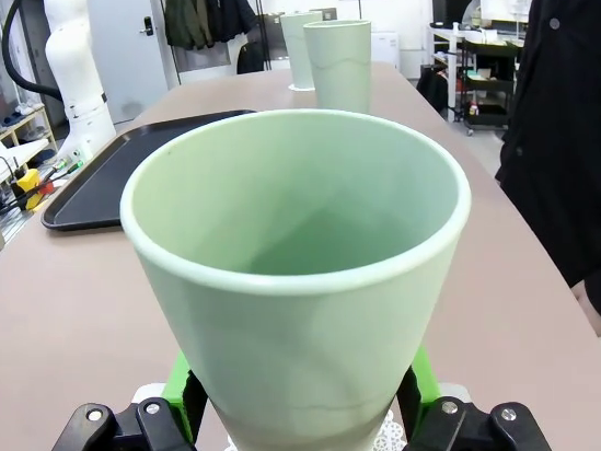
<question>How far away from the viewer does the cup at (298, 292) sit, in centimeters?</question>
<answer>5.9</answer>
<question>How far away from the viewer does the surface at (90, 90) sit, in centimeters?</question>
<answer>83.4</answer>
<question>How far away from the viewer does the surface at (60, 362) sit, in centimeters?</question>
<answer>25.0</answer>
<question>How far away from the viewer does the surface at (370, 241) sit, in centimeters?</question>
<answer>12.3</answer>
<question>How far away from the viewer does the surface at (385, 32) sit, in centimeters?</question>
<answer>385.7</answer>
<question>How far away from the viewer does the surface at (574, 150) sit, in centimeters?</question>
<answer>43.3</answer>
